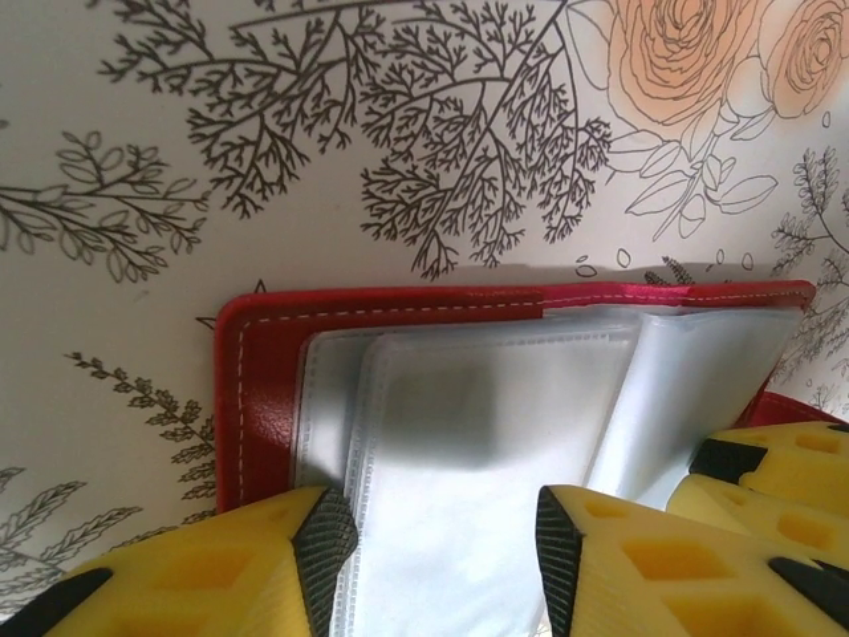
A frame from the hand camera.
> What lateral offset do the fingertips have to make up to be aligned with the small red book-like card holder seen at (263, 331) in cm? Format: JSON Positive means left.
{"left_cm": 2.6}
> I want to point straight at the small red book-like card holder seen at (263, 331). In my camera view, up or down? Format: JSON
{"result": "up"}
